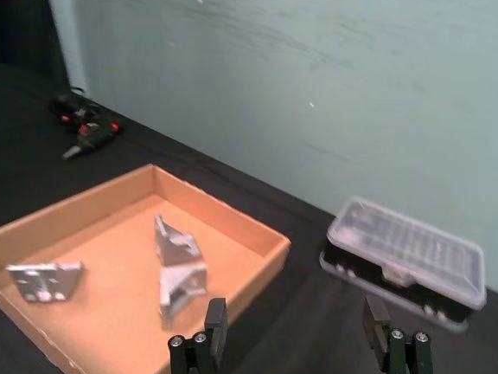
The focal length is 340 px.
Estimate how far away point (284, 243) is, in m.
0.340
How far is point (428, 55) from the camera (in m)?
0.562
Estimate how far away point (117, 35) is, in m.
0.944
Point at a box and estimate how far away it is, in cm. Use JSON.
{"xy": [104, 337], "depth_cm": 26.9}
